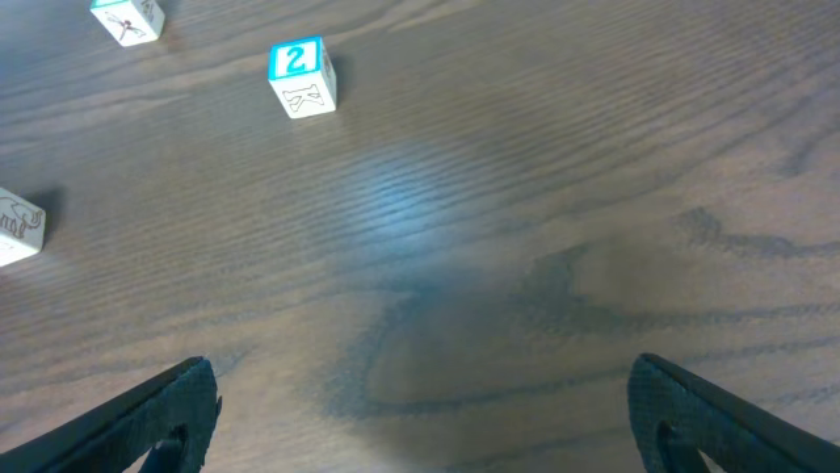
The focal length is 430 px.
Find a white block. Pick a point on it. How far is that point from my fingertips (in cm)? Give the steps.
Where the fingertips would meet: at (415, 391), depth ≈ 9.5 cm
White block: at (302, 72), depth ≈ 22.6 cm
Ahead = object depth - fingertip depth = 22.6 - 9.5 = 13.1 cm
Right of the fingertips ≈ -6.0 cm
Down from the fingertips ≈ -12.1 cm
Straight-line distance = √(ahead² + right² + down²) = √(13.1² + (-6.0)² + (-12.1)²) = 18.8 cm
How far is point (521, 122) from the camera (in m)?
0.229
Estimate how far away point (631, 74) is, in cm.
23.3
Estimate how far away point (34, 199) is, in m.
0.254
